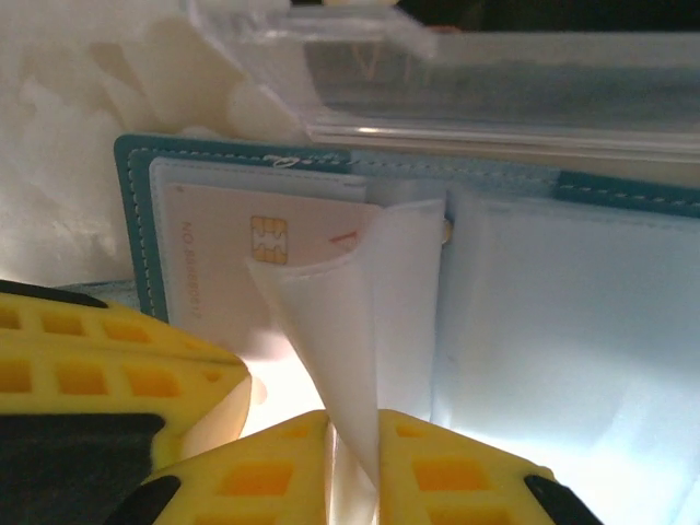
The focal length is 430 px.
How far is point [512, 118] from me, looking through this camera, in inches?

3.3 in

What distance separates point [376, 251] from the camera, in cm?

9.5 cm

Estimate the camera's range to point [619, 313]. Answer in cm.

8.2 cm

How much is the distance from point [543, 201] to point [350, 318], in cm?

4.9 cm

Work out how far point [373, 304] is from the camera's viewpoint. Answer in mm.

100 mm

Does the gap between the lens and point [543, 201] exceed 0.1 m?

no

